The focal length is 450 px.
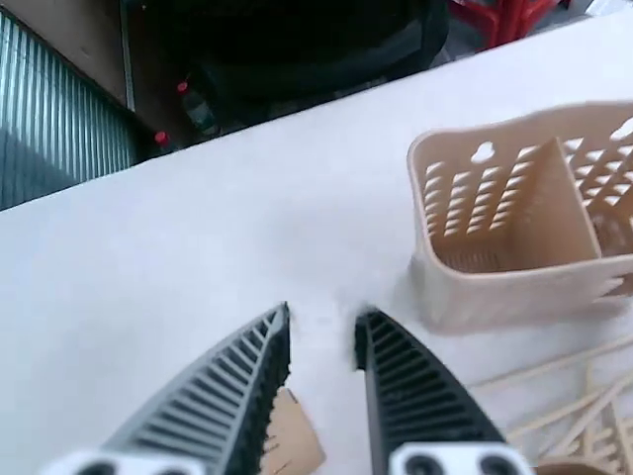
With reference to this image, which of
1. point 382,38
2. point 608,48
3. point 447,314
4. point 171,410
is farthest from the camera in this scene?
point 382,38

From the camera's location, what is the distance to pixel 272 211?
0.365 metres

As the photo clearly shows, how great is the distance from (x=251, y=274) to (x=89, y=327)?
0.134 metres

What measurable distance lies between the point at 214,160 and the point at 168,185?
44mm

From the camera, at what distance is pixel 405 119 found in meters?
0.374

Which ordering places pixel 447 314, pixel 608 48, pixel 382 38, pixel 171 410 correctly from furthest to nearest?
pixel 382 38 > pixel 608 48 > pixel 447 314 > pixel 171 410

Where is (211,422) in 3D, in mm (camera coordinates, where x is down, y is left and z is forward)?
(36, 18, 86)

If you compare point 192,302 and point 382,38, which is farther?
point 382,38

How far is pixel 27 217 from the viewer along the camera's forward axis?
0.391m

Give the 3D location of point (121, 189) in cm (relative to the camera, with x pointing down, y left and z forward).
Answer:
(-3.7, 16.0, 38.9)

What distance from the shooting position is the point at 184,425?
0.277 feet

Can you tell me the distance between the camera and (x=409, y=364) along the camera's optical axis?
3.96 inches

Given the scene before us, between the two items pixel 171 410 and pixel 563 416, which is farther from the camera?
pixel 563 416

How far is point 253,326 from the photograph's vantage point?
0.116m

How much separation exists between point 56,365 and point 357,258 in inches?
9.65

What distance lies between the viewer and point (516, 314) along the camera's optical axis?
0.909 feet

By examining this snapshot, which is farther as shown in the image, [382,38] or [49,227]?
[382,38]

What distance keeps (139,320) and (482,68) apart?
1.133ft

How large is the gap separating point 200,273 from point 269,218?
7.0 centimetres

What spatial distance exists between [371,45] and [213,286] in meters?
0.399

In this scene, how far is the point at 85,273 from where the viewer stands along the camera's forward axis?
36.9 cm

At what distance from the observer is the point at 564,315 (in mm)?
300

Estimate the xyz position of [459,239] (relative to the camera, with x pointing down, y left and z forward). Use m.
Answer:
(0.005, -0.113, 0.332)
